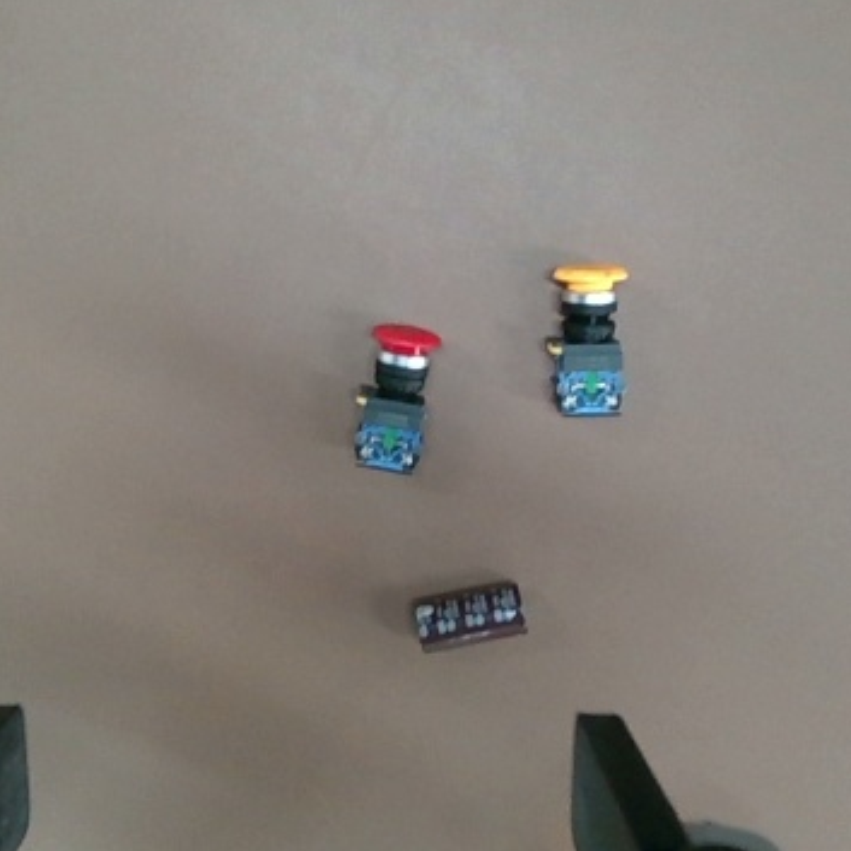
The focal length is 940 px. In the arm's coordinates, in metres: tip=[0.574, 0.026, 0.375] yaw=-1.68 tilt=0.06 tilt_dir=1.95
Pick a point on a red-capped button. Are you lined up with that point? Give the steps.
Red-capped button: at (396, 403)
Where the gripper would land: (378, 413)
Offset right in the image ≈ 0.010 m
Offset up in the image ≈ 0.006 m
Image right, in the arm's axes = (cos(yaw), sin(yaw)) = (cos(-1.68), sin(-1.68)) = (-0.109, -0.994)
Image up, in the arm's axes = (-sin(yaw), cos(yaw)) = (0.994, -0.109)
Move = offset right × image right + offset up × image up = 0.010 × (-0.109, -0.994) + 0.006 × (0.994, -0.109) = (0.005, -0.011) m
Goal = tip + move = (0.574, 0.026) + (0.005, -0.011) = (0.579, 0.015) m
Distance to move = √(0.005² + (-0.011)²) = 0.012 m
Lined up (within 0.02 m)? 0.012 < 0.02, so yes
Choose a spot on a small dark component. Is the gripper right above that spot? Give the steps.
Small dark component: at (466, 618)
Where the gripper would land: (378, 413)
Offset right in the image ≈ 0.049 m
Offset up in the image ≈ -0.119 m
Image right, in the arm's axes = (cos(yaw), sin(yaw)) = (cos(-1.68), sin(-1.68)) = (-0.109, -0.994)
Image up, in the arm's axes = (-sin(yaw), cos(yaw)) = (0.994, -0.109)
Move = offset right × image right + offset up × image up = 0.049 × (-0.109, -0.994) + (-0.119) × (0.994, -0.109) = (-0.124, -0.036) m
Goal = tip + move = (0.574, 0.026) + (-0.124, -0.036) = (0.450, -0.010) m
Distance to move = √((-0.124)² + (-0.036)²) = 0.129 m
Lined up (within 0.02 m)? 0.129 ≥ 0.02, so no
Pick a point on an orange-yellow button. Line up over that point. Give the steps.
Orange-yellow button: at (587, 348)
Where the gripper would land: (378, 413)
Offset right in the image ≈ 0.112 m
Offset up in the image ≈ 0.035 m
Image right, in the arm's axes = (cos(yaw), sin(yaw)) = (cos(-1.68), sin(-1.68)) = (-0.109, -0.994)
Image up, in the arm's axes = (-sin(yaw), cos(yaw)) = (0.994, -0.109)
Move = offset right × image right + offset up × image up = 0.112 × (-0.109, -0.994) + 0.035 × (0.994, -0.109) = (0.023, -0.115) m
Goal = tip + move = (0.574, 0.026) + (0.023, -0.115) = (0.597, -0.089) m
Distance to move = √(0.023² + (-0.115)²) = 0.117 m
Lined up already (within 0.02 m)? 0.117 ≥ 0.02, so no
